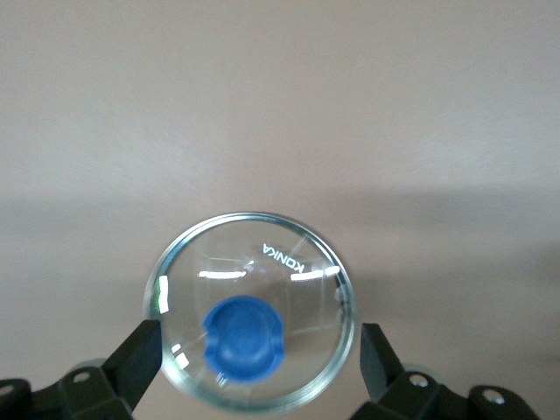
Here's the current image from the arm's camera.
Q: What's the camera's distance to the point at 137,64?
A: 27.1 cm
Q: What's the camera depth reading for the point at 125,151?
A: 27.7 cm
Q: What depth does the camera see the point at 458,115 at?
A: 26.8 cm
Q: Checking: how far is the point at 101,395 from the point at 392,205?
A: 23.6 cm
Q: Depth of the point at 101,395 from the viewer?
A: 9.3 cm
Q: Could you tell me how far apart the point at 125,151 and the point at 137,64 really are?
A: 7.1 cm
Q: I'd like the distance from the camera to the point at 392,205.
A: 27.5 cm
